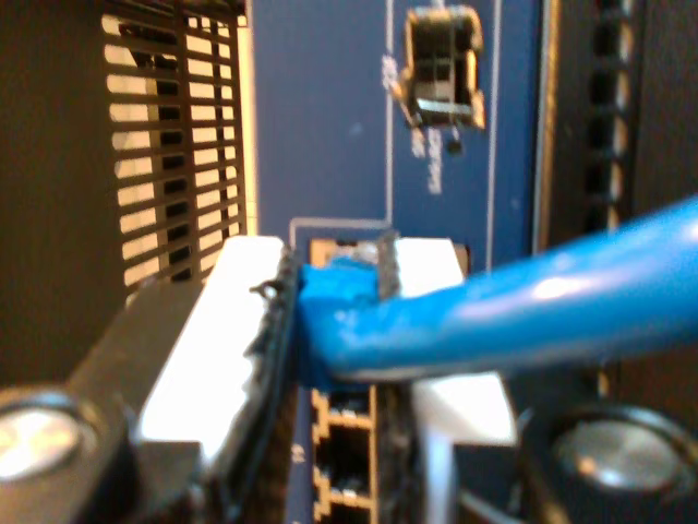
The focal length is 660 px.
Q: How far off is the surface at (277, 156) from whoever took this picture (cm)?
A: 10.8 centimeters
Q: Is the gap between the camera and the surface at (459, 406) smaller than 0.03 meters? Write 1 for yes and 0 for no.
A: 0
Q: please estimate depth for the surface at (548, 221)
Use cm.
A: 9.5 centimeters
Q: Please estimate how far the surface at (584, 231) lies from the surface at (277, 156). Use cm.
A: 4.9 centimeters
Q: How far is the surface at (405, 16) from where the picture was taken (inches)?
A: 3.9 inches
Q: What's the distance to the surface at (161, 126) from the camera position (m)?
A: 0.395 meters
